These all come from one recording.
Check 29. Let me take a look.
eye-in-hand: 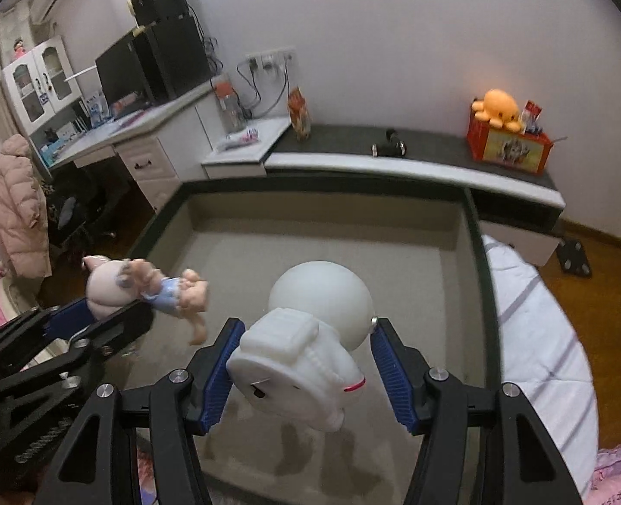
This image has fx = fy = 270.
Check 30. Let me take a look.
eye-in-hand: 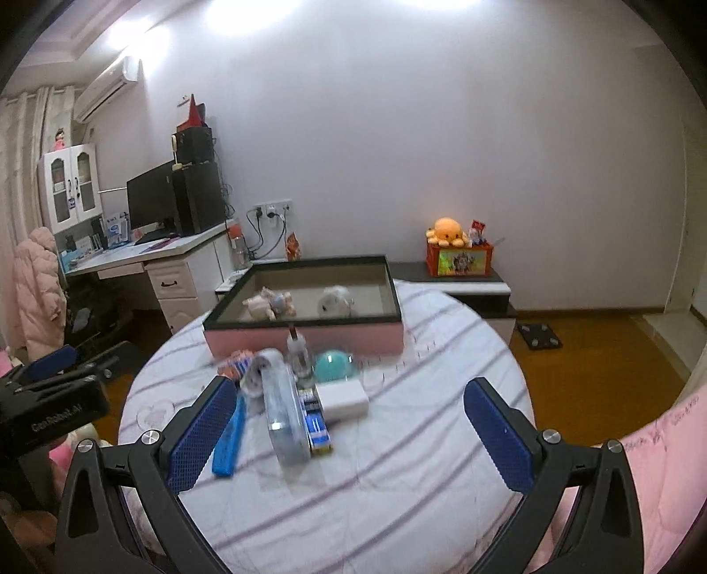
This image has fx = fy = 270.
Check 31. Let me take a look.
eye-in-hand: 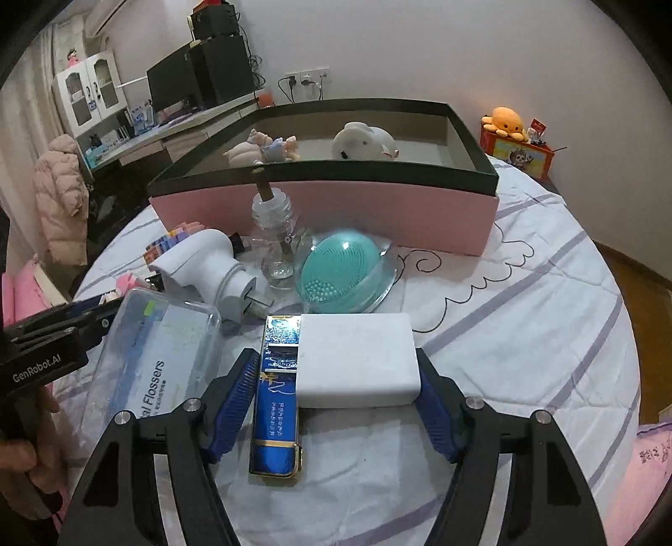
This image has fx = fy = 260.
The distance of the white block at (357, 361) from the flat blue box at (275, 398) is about 3.8 cm.
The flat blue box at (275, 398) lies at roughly 10.0 cm from the camera.
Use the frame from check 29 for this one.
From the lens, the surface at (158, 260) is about 22.9 cm away.
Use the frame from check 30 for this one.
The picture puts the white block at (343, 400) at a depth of 26.5 cm.
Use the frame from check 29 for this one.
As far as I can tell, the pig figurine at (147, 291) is 12.5 cm from the camera.
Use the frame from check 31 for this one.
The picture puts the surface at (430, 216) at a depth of 14.4 cm.
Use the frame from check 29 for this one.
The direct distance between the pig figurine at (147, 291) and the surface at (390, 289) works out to 17.0 cm.
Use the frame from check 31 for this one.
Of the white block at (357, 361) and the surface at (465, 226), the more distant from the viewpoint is the surface at (465, 226).
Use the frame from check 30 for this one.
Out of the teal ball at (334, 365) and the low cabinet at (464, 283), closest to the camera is the teal ball.
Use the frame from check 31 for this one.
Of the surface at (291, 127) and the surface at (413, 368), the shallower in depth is the surface at (413, 368).
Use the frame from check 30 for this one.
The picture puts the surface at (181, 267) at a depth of 107.6 cm.
